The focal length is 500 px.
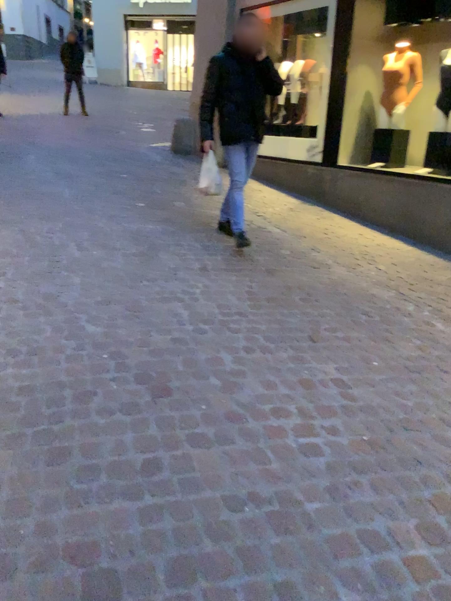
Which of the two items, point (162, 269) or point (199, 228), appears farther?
point (199, 228)

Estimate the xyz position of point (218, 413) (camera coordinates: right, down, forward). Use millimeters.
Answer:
(-25, 483, 2014)

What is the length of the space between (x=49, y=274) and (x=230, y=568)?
2381 mm

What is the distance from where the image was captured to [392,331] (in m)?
3.06

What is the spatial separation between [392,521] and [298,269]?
241 cm

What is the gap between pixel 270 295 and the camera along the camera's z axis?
3299mm

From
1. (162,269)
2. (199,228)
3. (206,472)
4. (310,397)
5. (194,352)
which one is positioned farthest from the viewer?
(199,228)

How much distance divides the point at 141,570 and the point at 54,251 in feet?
9.01

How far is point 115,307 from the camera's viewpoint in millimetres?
2867

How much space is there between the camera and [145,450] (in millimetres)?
1764

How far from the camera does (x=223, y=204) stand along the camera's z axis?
159 inches

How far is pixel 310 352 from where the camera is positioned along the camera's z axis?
264 centimetres

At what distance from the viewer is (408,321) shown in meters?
3.23

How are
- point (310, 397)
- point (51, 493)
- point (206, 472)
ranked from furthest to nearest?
point (310, 397) > point (206, 472) > point (51, 493)

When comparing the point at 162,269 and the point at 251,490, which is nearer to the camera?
the point at 251,490

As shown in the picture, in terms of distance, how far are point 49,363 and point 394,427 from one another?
1.54 m

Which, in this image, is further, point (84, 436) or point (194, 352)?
point (194, 352)

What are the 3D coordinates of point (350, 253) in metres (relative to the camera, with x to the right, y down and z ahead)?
(1.09, -0.35, 4.34)

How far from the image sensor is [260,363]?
244 centimetres

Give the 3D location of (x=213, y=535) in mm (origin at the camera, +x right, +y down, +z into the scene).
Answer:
(-32, 707, 1457)

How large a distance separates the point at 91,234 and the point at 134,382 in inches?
86.0

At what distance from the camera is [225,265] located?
12.2 ft

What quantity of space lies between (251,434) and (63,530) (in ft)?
2.49
